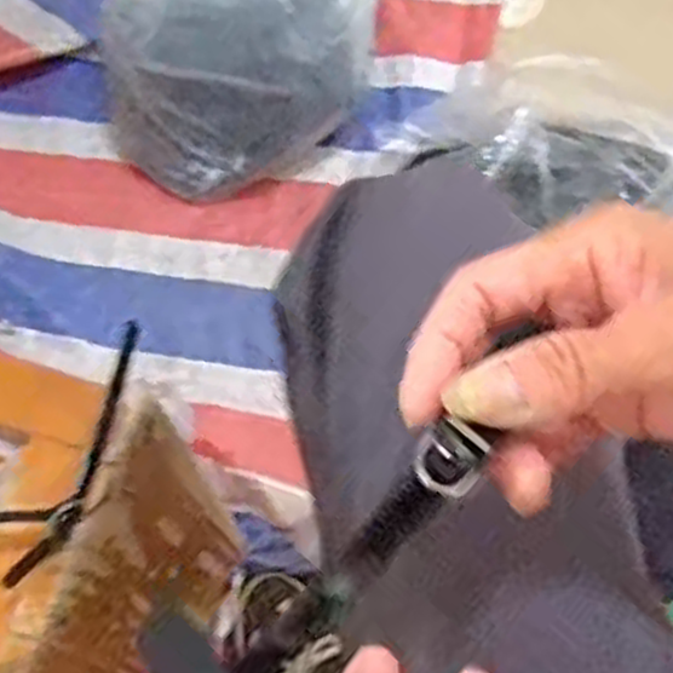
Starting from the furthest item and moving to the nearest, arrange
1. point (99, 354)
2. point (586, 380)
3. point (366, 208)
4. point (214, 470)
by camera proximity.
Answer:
1. point (99, 354)
2. point (214, 470)
3. point (366, 208)
4. point (586, 380)

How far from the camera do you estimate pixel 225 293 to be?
2.730ft

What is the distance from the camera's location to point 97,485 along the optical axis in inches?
16.78

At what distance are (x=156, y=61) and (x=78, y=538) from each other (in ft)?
1.55

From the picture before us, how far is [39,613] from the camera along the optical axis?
1.329 ft

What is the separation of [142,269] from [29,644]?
490mm

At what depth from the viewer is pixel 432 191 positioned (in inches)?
15.00

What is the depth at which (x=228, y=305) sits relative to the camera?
0.84 metres

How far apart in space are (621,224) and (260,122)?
0.59 meters

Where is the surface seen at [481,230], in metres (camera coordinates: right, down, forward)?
(0.058, -0.043, 0.381)

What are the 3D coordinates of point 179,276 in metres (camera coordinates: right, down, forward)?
(-0.140, -0.054, 0.835)

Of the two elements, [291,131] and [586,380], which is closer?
[586,380]

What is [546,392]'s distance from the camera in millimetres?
244

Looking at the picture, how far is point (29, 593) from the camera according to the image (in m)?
0.40

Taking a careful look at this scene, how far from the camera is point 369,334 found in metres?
0.40

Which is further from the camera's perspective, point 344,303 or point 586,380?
point 344,303

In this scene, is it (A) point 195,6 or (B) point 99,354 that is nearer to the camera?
(A) point 195,6

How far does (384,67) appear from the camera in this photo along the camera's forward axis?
0.90 metres

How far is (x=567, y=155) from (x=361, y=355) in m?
0.41

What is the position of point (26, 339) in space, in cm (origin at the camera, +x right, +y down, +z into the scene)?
(-27.2, 0.2, 82.0)

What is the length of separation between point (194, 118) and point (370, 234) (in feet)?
1.51

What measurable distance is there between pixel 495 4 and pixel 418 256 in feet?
2.11

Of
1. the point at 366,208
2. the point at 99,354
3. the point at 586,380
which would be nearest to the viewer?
the point at 586,380
